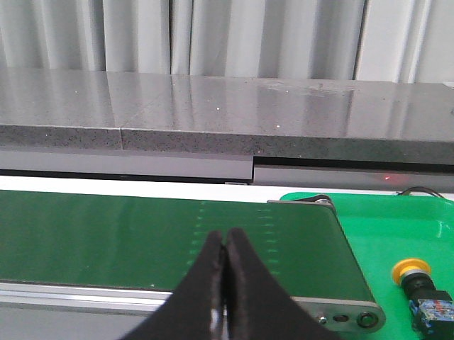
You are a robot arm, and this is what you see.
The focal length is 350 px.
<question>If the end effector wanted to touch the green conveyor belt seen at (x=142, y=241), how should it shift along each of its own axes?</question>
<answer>left: 8.3 centimetres, down: 11.8 centimetres, forward: 18.9 centimetres</answer>
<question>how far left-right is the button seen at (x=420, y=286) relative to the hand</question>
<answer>right: 18.8 centimetres</answer>
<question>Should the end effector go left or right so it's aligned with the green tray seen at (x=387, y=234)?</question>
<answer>right</answer>
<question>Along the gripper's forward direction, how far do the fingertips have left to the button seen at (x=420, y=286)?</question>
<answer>18.5 centimetres</answer>
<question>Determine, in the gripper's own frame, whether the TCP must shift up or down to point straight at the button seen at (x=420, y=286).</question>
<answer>down</answer>
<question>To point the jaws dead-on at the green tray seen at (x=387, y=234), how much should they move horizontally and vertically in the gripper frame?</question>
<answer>right: 21.6 centimetres, down: 18.9 centimetres</answer>
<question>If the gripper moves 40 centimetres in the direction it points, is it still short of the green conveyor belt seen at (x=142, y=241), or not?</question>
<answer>no</answer>
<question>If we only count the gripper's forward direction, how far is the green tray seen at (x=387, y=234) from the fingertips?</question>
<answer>31.8 centimetres</answer>
